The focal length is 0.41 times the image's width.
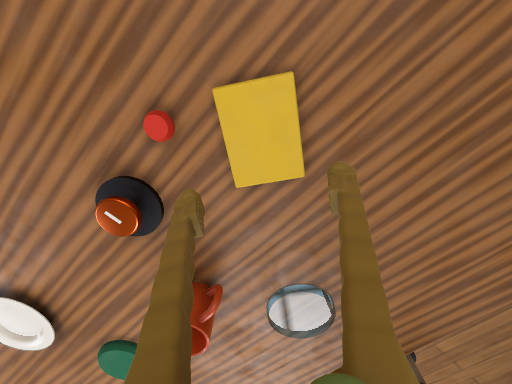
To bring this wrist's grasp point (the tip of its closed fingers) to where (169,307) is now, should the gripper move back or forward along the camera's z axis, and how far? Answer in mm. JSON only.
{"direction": "back", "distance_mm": 98}

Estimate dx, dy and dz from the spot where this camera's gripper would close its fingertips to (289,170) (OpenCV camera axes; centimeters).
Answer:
(3.6, -2.5, 10.2)

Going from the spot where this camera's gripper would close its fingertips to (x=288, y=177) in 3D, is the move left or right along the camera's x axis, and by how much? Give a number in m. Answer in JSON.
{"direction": "right", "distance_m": 0.035}

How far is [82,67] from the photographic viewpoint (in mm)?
246

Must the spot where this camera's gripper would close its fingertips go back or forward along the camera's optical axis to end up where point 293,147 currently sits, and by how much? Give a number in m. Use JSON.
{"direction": "forward", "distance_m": 0.091}

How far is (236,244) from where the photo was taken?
331mm

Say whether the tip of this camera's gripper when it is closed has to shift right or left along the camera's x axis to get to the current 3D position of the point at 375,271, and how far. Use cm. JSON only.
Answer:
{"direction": "right", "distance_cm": 3.3}

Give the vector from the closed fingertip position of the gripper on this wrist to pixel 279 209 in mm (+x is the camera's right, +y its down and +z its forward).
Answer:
(27, 26, 133)

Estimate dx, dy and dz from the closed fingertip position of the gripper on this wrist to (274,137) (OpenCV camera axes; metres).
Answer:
(0.016, -0.062, 0.087)

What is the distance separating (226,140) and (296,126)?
0.083 meters

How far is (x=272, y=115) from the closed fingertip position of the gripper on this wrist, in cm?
11.5

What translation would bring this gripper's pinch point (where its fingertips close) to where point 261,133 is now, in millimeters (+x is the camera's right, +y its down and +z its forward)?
(1, -66, 86)

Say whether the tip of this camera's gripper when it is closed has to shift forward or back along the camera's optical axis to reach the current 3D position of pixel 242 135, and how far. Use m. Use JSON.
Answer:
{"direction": "forward", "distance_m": 0.087}

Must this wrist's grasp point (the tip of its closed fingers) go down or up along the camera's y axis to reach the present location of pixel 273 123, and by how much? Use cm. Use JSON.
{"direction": "up", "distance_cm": 7.7}

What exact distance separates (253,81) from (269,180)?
11.4 centimetres

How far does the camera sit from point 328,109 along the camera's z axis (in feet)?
0.833

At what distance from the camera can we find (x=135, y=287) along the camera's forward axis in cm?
37.3

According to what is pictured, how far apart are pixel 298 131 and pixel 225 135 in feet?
0.279

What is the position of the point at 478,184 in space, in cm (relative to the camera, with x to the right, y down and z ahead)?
(28.2, -0.9, 28.3)

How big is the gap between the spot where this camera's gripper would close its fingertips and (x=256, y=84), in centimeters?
13.1
